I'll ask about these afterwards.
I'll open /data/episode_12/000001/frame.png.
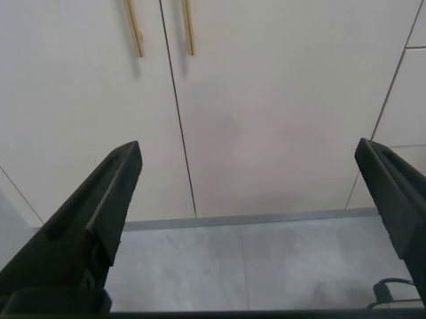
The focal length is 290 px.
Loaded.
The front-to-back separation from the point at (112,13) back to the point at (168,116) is 124 mm.
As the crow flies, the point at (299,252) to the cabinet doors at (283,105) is 475 mm.
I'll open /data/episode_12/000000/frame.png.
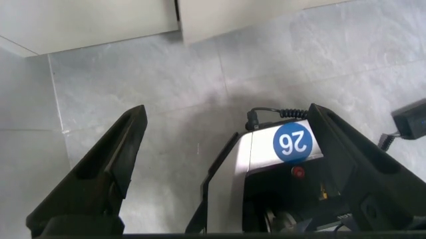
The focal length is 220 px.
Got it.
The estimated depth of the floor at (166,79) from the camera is 755 mm.
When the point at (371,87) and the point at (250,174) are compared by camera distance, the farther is the point at (371,87).
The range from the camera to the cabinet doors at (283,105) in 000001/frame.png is 549 mm.
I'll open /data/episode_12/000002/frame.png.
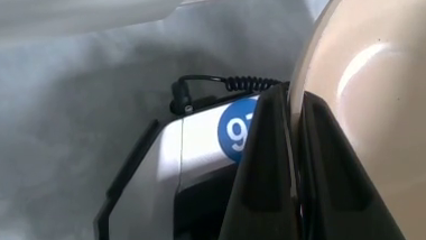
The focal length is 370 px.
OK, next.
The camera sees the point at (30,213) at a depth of 679 mm.
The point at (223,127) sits 543 mm from the camera.
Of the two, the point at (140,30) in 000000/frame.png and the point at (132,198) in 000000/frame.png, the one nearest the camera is the point at (140,30) in 000000/frame.png.
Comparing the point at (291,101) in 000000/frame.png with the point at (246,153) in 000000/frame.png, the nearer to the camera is the point at (246,153) in 000000/frame.png.
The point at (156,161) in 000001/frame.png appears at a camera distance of 652 mm.
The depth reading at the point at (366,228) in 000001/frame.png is 845 mm.
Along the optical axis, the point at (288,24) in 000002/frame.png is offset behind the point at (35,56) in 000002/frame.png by 189 mm.
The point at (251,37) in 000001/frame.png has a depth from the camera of 465 mm.
